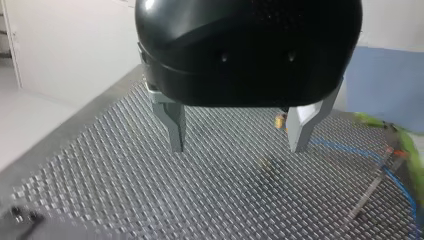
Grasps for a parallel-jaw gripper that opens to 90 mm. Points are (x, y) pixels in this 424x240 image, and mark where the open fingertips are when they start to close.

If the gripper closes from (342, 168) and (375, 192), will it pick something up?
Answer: No

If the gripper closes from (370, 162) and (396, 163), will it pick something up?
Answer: No

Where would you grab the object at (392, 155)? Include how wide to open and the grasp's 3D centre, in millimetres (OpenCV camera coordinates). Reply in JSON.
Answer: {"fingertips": [[368, 154], [399, 172]], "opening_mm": 59, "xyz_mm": [314, 63, 571]}

